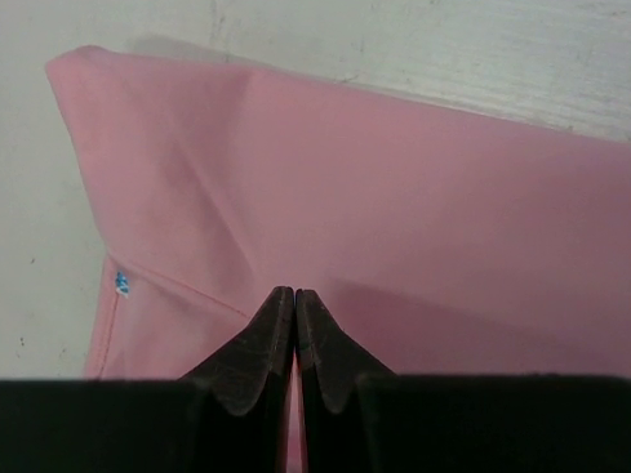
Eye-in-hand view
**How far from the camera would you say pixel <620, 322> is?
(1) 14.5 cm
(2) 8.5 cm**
1

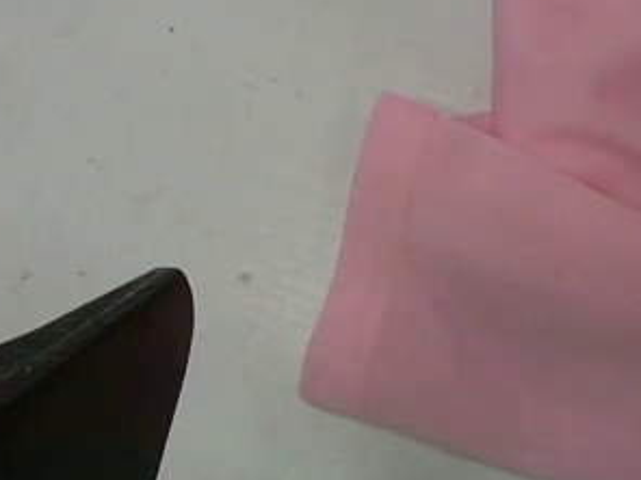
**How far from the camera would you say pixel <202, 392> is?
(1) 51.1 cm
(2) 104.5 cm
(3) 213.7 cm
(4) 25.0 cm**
4

